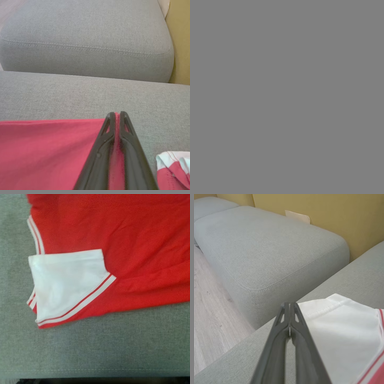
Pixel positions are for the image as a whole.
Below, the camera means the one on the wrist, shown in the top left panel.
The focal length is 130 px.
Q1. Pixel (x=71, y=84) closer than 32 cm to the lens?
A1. Yes

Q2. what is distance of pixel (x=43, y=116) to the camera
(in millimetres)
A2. 193 mm

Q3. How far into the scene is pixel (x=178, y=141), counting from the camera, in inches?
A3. 6.3 in

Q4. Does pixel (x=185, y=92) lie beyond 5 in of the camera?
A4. Yes

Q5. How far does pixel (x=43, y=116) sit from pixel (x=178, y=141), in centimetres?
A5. 19.2 cm

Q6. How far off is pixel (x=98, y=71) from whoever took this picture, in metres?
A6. 0.392 m

